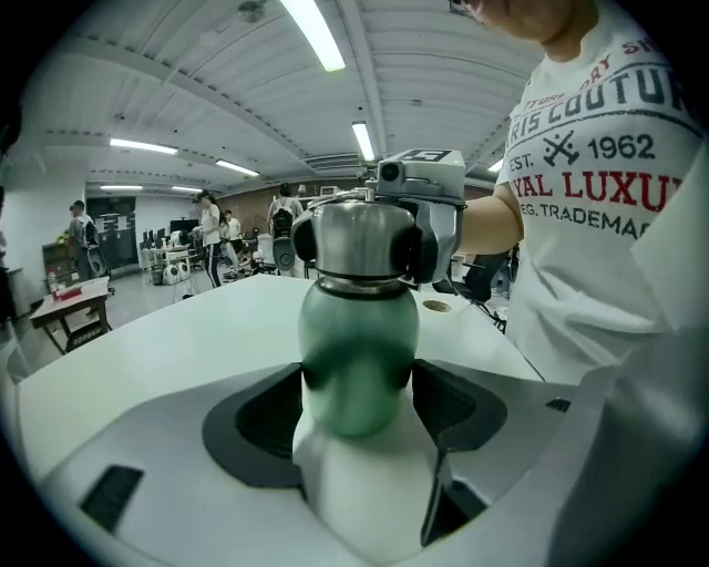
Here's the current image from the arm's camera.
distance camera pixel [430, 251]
0.080 metres.

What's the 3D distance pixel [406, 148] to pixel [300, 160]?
2.364 metres.

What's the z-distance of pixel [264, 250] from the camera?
2.638 metres.

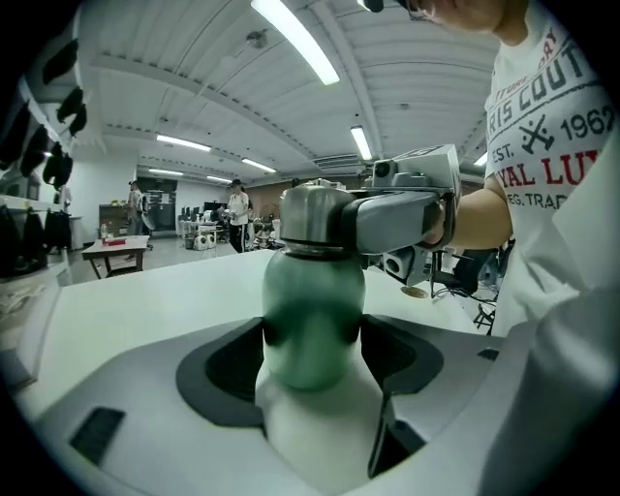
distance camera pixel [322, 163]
3.916 metres.

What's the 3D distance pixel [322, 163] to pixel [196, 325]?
4.567 metres.

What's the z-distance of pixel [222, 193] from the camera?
5.000 metres.

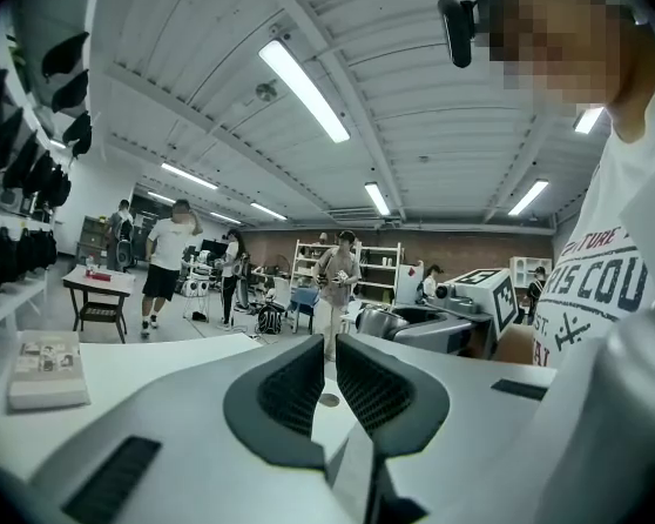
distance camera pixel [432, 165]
2.232 metres.

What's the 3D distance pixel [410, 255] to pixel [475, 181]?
2.105 metres.

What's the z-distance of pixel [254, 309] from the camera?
3.567 metres.

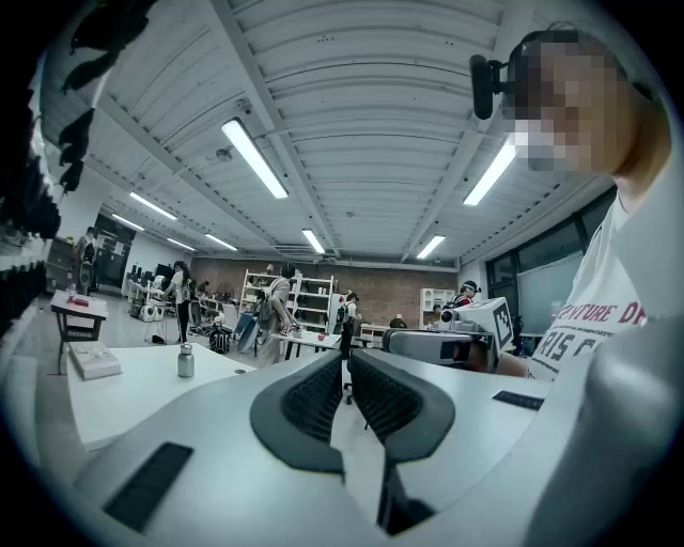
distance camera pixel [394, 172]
1.877 metres.

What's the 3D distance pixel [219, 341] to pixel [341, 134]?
3.549 metres.

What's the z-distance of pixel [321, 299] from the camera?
4.520 metres.

